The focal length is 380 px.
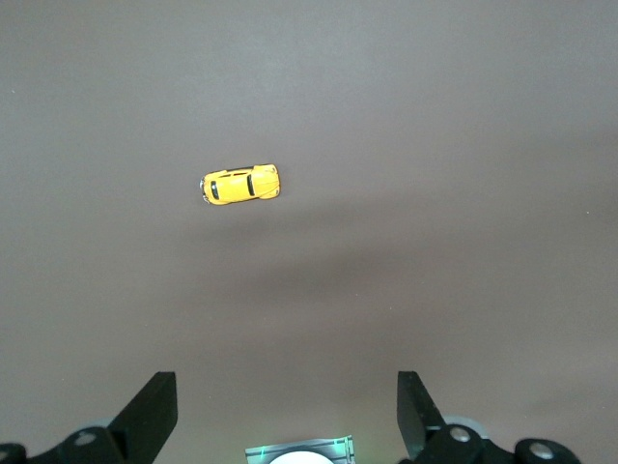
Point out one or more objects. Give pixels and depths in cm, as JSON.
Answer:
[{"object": "yellow beetle car", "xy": [239, 185], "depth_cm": 50.9}]

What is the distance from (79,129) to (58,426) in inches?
20.02

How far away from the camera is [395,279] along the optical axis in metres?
0.591

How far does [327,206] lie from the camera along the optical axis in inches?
21.81

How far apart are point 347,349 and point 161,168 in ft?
1.325

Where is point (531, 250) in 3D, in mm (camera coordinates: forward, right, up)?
(586, 346, -23)

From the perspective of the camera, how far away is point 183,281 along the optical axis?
57.8 centimetres

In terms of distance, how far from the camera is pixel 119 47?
0.483 meters

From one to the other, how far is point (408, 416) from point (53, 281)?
611mm

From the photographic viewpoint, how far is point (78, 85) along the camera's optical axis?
49.3cm

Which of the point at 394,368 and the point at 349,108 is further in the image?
the point at 394,368

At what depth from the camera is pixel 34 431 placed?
0.642 metres

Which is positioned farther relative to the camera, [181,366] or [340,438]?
[340,438]

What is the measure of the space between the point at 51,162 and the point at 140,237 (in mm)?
155

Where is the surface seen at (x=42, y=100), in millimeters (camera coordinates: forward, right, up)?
(496, -361, 182)

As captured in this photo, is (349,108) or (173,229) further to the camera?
(173,229)

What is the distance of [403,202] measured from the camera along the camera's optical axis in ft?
1.826

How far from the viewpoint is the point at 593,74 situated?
1.694ft
